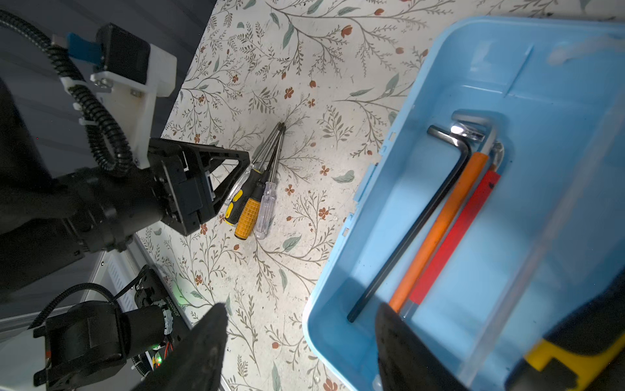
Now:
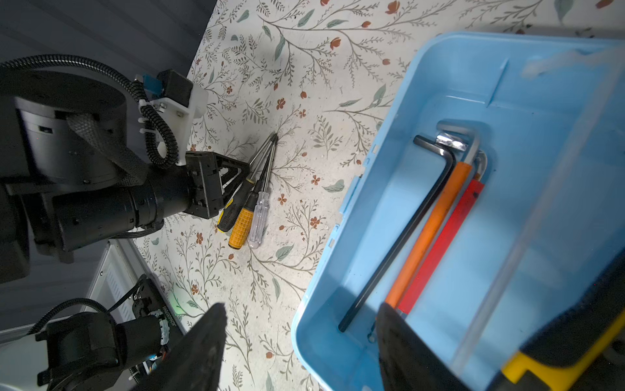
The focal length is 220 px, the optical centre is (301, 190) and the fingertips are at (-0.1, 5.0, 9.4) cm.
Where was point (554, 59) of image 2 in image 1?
[583, 45]
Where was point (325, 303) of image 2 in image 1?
[335, 294]
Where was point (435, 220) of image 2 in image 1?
[449, 211]
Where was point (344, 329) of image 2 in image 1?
[353, 320]
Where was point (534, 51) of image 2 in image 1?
[561, 36]
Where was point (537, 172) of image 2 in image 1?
[555, 163]
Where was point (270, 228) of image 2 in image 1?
[277, 219]
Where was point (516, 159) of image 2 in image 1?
[534, 150]
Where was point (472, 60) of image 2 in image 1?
[493, 47]
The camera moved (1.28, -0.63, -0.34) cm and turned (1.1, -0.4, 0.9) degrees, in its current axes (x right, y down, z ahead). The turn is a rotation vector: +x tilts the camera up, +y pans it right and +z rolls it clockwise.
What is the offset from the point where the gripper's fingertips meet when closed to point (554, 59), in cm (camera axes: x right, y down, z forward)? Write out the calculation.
Match in image 1: (583, 45)
Lens distortion: small
Corrected for the turn = (583, 45) rotated by (-1.1, 0.4, -0.9) degrees = (581, 45)
Parallax in x = 581 − 554 = 27 px
Pixels from centre = 581 − 301 = 280 px
Depth = (focal length × move right − pixels from centre × move ahead) ÷ parallax = (220 × 1.28 − 280 × (-0.34)) ÷ 27 = (281.6 − (-95.2)) ÷ 27 = 376.8 ÷ 27 = 14.0 cm
Right of the camera ≈ 16.2 cm
Down from the camera ≈ -7.8 cm
Offset = (right, down, depth) − fingertips = (16.2, -7.8, 14.0) − (-0.1, 5.0, 9.4) = (16.3, -12.8, 4.6) cm
Between the fingers? no
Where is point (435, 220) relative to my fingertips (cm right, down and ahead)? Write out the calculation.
Match in image 1: (449, 211)
Lens distortion: small
Corrected for the turn = (449, 211) rotated by (-1.1, 0.4, -0.9) degrees = (452, 213)
Parallax in x = 452 − 435 = 17 px
Pixels from centre = 452 − 301 = 151 px
Depth = (focal length × move right − pixels from centre × move ahead) ÷ parallax = (220 × 1.28 − 151 × (-0.34)) ÷ 17 = (281.6 − (-51.34)) ÷ 17 = 332.94 ÷ 17 = 19.6 cm
Right of the camera ≈ 12.0 cm
Down from the camera ≈ 2.5 cm
Offset = (right, down, depth) − fingertips = (12.0, 2.5, 19.6) − (-0.1, 5.0, 9.4) = (12.1, -2.5, 10.2) cm
Between the fingers? no
